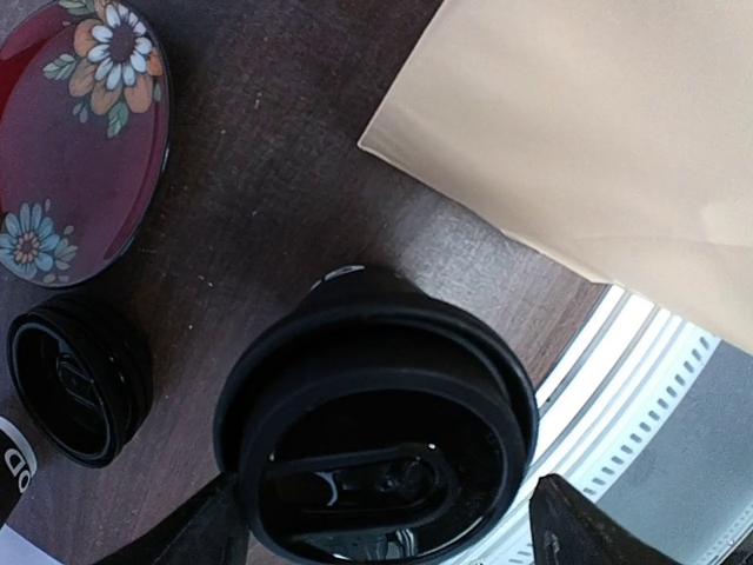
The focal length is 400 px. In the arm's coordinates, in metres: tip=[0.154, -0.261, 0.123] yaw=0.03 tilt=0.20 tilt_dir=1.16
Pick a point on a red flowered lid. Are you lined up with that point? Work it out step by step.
Red flowered lid: pixel (85, 97)
Going straight down, the gripper lands at: (390, 489)
Offset right in the image ≈ -0.151 m
Offset up in the image ≈ 0.138 m
Image right, in the arm's axes = (cos(yaw), sin(yaw)) = (cos(0.03), sin(0.03)) = (1.000, 0.030)
Image up, in the arm's axes = (-sin(yaw), cos(yaw)) = (-0.030, 1.000)
Move = offset right × image right + offset up × image up = -0.151 × (1.000, 0.030) + 0.138 × (-0.030, 1.000) = (-0.155, 0.133) m
New position = tip + move = (0.154, -0.261) + (-0.155, 0.133) = (-0.001, -0.128) m
Distance to move = √((-0.155)² + 0.133²) = 0.204 m
Lined up (within 0.02 m)? 0.204 ≥ 0.02, so no
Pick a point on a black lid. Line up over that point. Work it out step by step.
Black lid: pixel (106, 385)
Going straight down, the gripper lands at: (390, 489)
Offset right in the image ≈ -0.123 m
Offset up in the image ≈ 0.000 m
Image right, in the arm's axes = (cos(yaw), sin(yaw)) = (cos(0.03), sin(0.03)) = (1.000, 0.030)
Image up, in the arm's axes = (-sin(yaw), cos(yaw)) = (-0.030, 1.000)
Move = offset right × image right + offset up × image up = -0.123 × (1.000, 0.030) + 0.000 × (-0.030, 1.000) = (-0.123, -0.004) m
New position = tip + move = (0.154, -0.261) + (-0.123, -0.004) = (0.031, -0.265) m
Distance to move = √((-0.123)² + (-0.004)²) = 0.123 m
Lined up already (within 0.02 m)? 0.123 ≥ 0.02, so no
